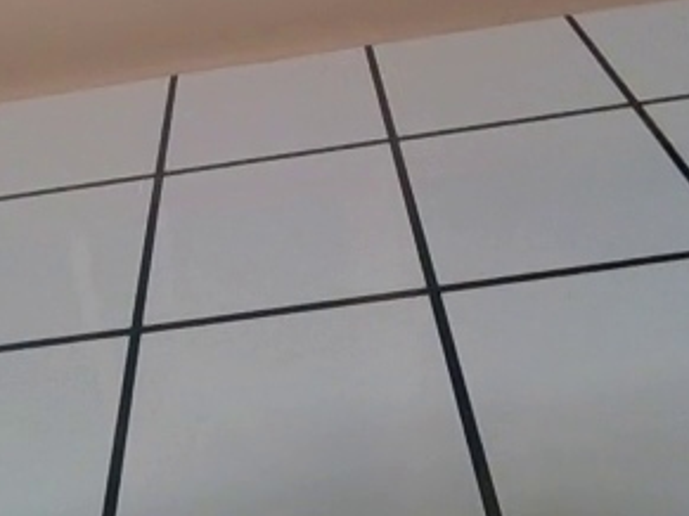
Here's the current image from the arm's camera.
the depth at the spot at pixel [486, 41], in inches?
The depth is 18.0 inches.

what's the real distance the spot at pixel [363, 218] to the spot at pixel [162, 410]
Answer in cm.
Around 11.0 centimeters.

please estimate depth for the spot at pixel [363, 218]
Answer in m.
Maybe 0.350 meters.

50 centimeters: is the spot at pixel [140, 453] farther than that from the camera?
No

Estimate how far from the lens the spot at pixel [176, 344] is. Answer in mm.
About 304 millimeters from the camera.

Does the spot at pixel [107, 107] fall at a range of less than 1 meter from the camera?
Yes

